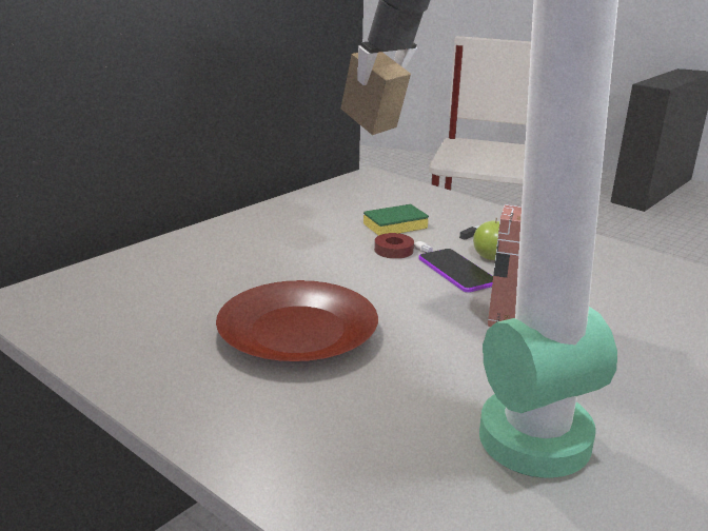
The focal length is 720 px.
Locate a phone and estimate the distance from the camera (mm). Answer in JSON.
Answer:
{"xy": [457, 270], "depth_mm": 1209}

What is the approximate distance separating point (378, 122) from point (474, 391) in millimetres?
404

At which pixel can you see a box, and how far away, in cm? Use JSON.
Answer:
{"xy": [376, 95], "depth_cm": 101.1}

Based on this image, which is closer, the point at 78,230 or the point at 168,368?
the point at 168,368

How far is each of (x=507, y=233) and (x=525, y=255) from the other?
10.75 inches

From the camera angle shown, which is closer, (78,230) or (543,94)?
(543,94)

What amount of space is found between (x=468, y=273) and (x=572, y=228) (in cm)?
51.6

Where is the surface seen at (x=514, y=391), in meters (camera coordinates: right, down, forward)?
(0.169, 0.132, 0.751)

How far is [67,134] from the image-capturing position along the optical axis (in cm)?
118.3

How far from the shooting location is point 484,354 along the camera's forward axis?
795 mm

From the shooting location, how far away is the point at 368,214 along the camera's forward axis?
137.6 cm

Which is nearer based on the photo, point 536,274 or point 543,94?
point 543,94

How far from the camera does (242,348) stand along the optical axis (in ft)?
3.141

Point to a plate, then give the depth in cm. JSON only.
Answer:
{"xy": [297, 320], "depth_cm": 105.5}

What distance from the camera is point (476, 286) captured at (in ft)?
3.798

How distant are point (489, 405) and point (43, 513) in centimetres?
96.6

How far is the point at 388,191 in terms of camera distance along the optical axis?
5.169 feet

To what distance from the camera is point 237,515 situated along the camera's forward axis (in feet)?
2.374

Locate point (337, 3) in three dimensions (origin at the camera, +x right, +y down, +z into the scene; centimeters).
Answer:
(-3.4, -55.9, 154.4)

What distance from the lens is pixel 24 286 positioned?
1144 millimetres
